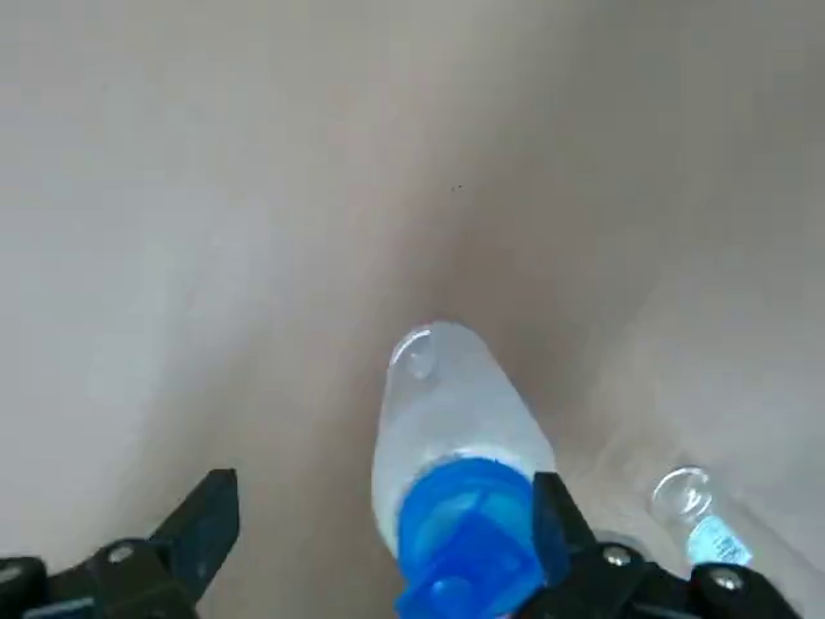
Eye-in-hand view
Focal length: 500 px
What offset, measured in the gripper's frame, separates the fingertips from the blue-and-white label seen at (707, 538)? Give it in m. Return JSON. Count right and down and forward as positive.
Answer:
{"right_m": 0.222, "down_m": 0.140, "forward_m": 0.200}
